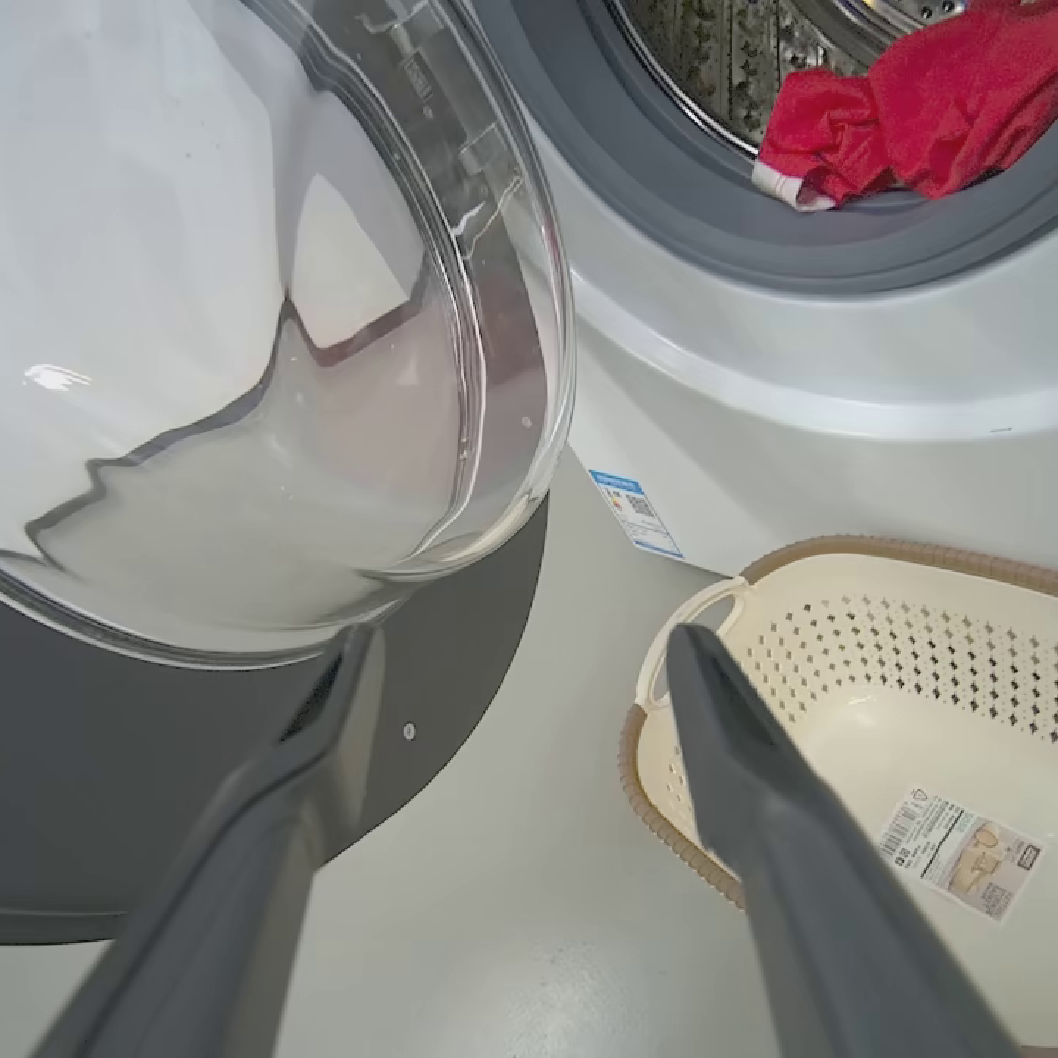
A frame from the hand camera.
Q: camera fixed. does the small warning sticker at (x=945, y=847) move left or right to get centred horizontally?
Options: right | left
A: left
Q: in the picture, is the cream basket at (x=970, y=678) down or up relative to the small warning sticker at (x=945, y=847)?
Options: down | up
A: up
Q: If the fingers spread to 38mm, is the small warning sticker at (x=945, y=847) too wide for them?
Options: Yes | No
A: Yes
Q: Tell me: right or left, which way does the cream basket at (x=970, y=678) have to move to be centred across the width of the photo?
Options: left | right
A: left
